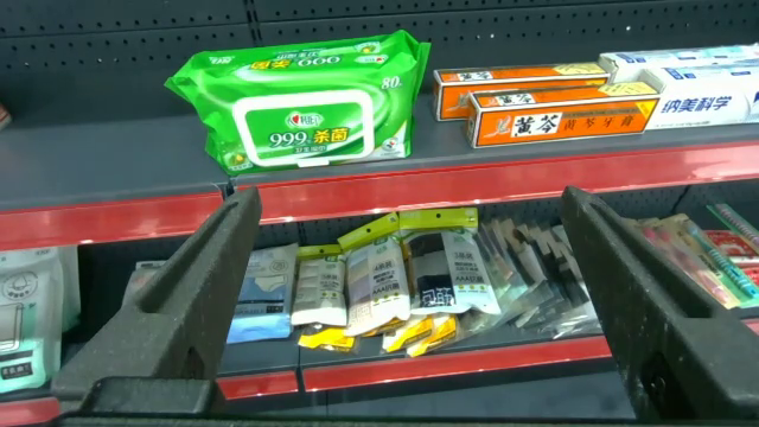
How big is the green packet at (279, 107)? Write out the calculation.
Actual span ≈ 18.7 cm
Opposite edges: (199, 116), (416, 92)
Span in the image = sqrt((416 - 199)^2 + (116 - 92)^2) = 218 px
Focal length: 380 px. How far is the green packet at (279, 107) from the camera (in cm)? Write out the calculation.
Depth = focal length * actual span / span in the image = 380 * 18.7 / 218 = 32.6 cm
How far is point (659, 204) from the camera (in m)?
0.896
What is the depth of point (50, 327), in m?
0.664
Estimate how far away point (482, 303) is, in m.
0.684
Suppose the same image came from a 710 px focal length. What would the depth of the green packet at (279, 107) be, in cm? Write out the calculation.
Depth = focal length * actual span / span in the image = 710 * 18.7 / 218 = 60.9 cm
